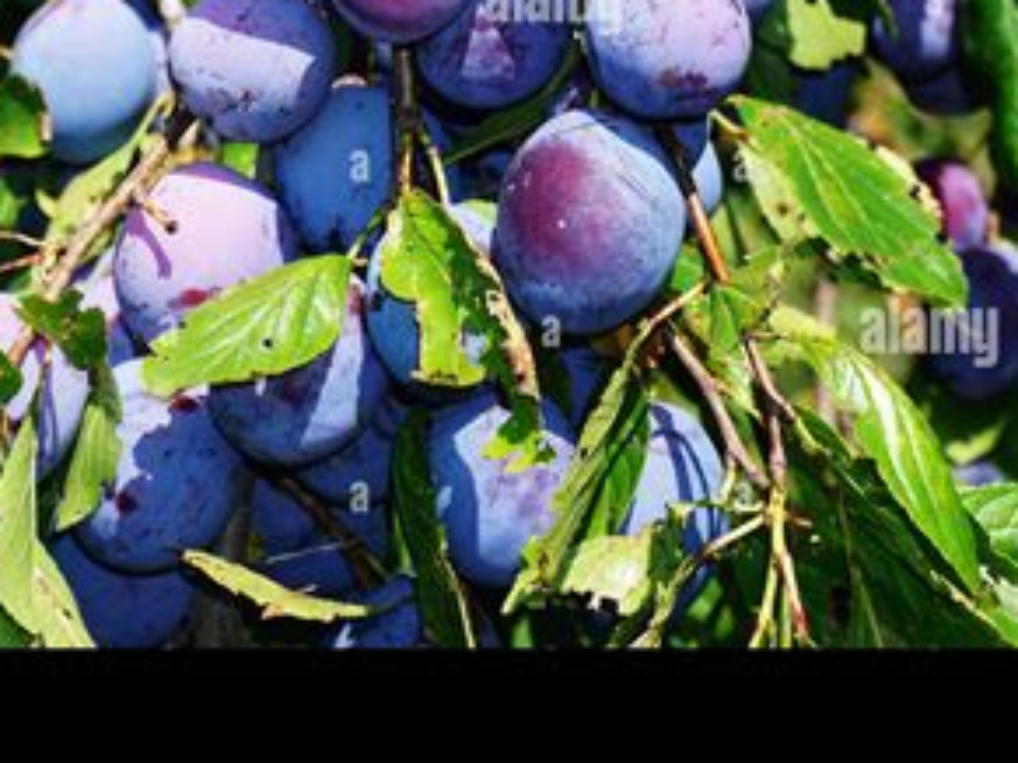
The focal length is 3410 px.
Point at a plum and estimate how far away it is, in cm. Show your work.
Location: (585, 222)
Opposite edges: (571, 334), (603, 117)
Apparent span = sqrt((603 - 571)^2 + (334 - 117)^2) = 219 px
Actual span ≈ 3.9 cm
Depth = focal length * actual span / apparent span = 3410 * 3.9 / 219 = 60.7 cm
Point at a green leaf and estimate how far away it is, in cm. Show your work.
Location: (848, 201)
Opposite edges: (736, 103), (963, 292)
Apparent span = sqrt((963 - 736)^2 + (292 - 103)^2) = 295 px
Actual span ≈ 5.6 cm
Depth = focal length * actual span / apparent span = 3410 * 5.6 / 295 = 64.7 cm
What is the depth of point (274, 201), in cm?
63.6
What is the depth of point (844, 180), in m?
0.643
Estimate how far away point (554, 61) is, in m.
0.642
